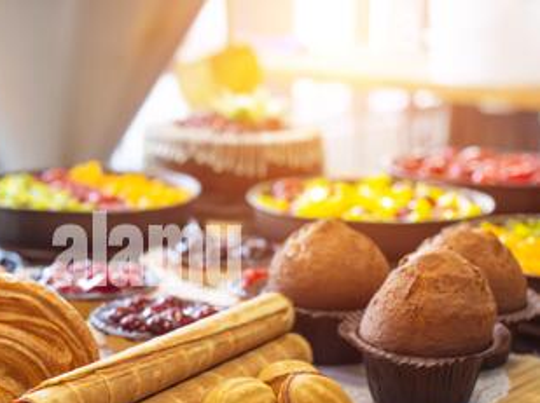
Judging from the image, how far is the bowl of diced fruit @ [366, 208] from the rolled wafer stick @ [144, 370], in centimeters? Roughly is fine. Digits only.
44
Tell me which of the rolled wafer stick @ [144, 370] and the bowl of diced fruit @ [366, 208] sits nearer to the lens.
rolled wafer stick
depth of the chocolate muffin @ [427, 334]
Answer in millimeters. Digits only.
987
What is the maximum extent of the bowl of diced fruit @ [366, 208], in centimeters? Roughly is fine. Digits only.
19
